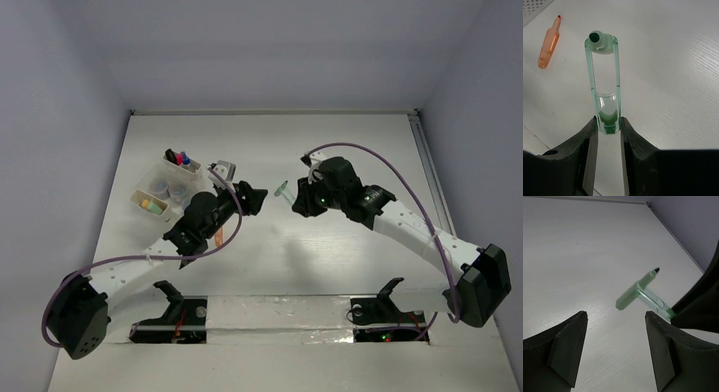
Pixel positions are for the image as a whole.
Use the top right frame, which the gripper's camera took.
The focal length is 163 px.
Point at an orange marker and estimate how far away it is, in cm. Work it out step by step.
Location: (549, 43)
Edge pixels: (541, 68), (559, 15)
Size in the image = sqrt((559 - 541)^2 + (68 - 15)^2) = 56 px
Real size ≈ 11.7 cm
Depth = focal length * real size / size in the image = 163 * 11.7 / 56 = 34.1 cm
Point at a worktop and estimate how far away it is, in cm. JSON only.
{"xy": [680, 61], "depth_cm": 26.8}
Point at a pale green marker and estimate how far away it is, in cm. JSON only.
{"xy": [608, 118], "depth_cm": 14.7}
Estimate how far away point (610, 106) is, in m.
0.15
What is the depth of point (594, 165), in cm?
11.6
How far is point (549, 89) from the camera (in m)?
0.36
